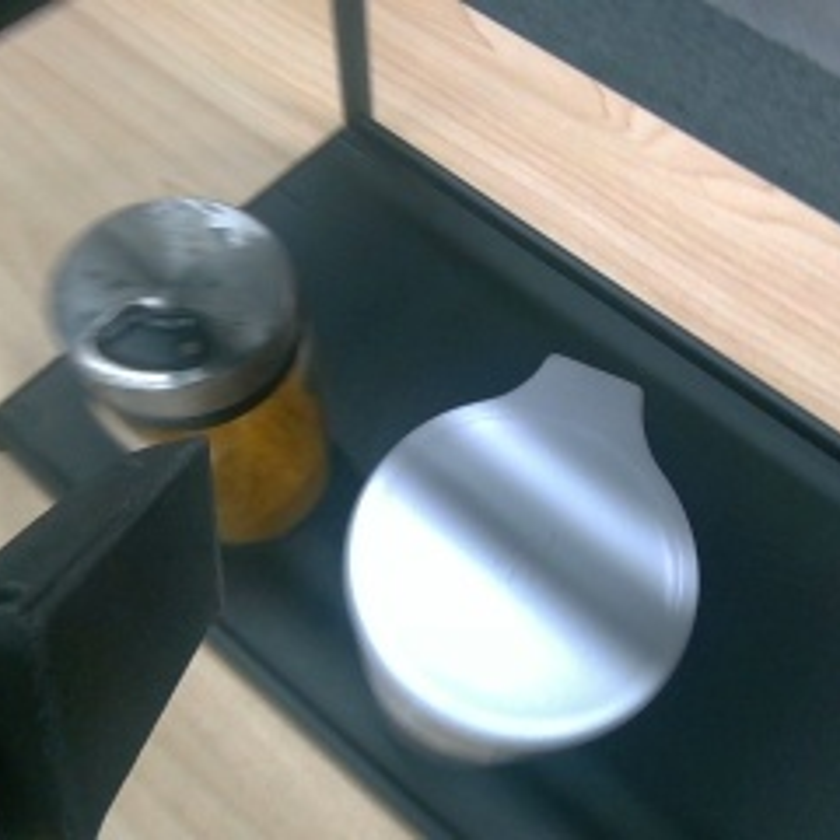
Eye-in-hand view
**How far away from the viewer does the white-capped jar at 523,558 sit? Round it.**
~19cm

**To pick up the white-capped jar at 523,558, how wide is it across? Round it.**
~9cm

